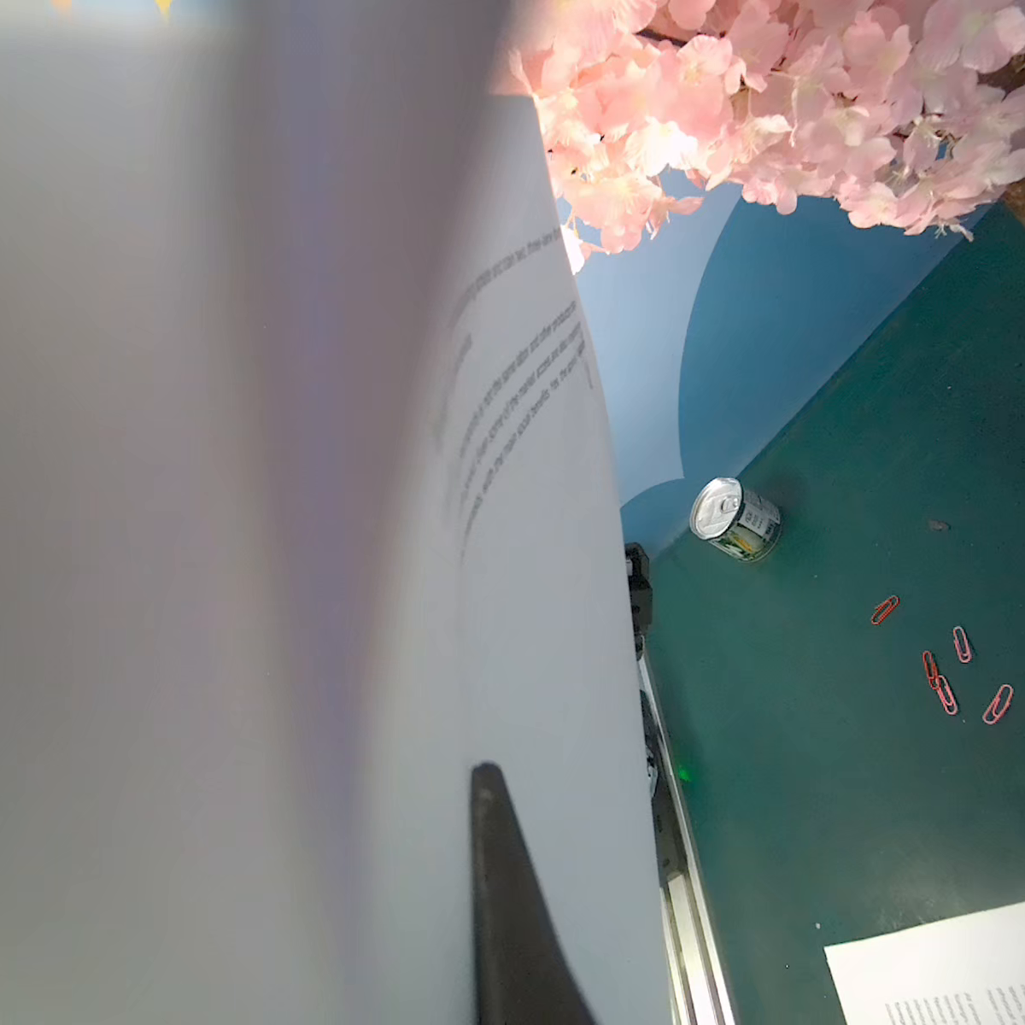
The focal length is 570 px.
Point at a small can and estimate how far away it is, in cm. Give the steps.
Location: (736, 518)
Endpoints: (719, 547), (753, 492)
Apparent span = √((753 − 719)² + (547 − 492)²) = 65 px
Actual span ≈ 6.9 cm
Depth = focal length × actual span / apparent span = 570 × 6.9 / 65 = 60.5 cm
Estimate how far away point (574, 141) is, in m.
0.310
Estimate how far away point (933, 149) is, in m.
0.297
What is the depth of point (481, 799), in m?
0.083
